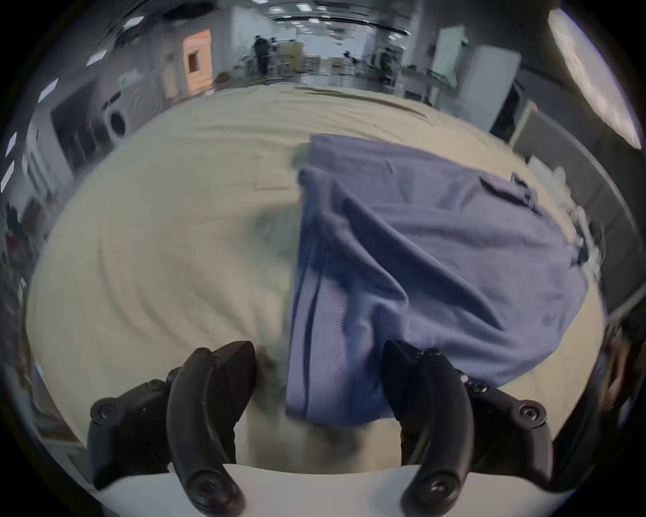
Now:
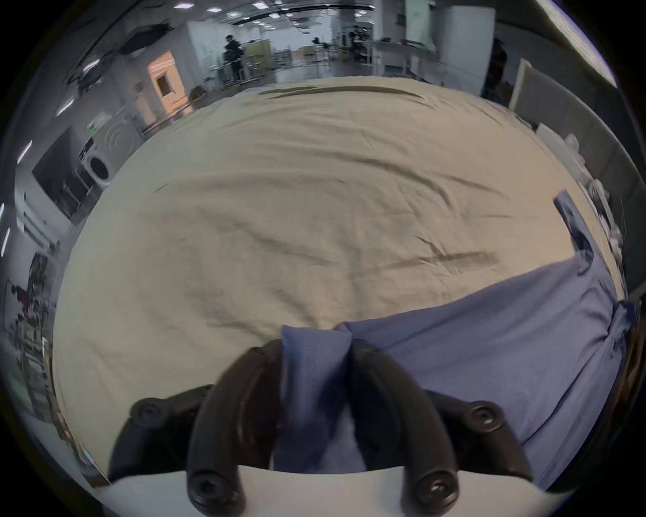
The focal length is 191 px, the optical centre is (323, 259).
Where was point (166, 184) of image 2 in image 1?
[215, 126]
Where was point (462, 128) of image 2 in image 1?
[453, 143]
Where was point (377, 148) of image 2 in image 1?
[385, 136]
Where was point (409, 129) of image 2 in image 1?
[410, 132]
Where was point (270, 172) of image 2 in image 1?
[310, 131]
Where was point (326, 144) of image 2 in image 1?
[351, 126]
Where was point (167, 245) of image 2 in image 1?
[221, 153]
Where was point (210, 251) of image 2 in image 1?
[263, 157]
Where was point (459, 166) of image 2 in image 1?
[442, 159]
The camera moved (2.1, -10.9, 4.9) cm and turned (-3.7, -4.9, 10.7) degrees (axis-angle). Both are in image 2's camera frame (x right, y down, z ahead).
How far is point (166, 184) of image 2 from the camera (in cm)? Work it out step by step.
Match in image 1: (215, 126)
Lens distortion: too large to triangulate
Depth ≈ 21.7 cm
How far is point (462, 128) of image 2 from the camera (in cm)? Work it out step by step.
Match in image 1: (453, 143)
Lens distortion: too large to triangulate
Depth ≈ 23.6 cm
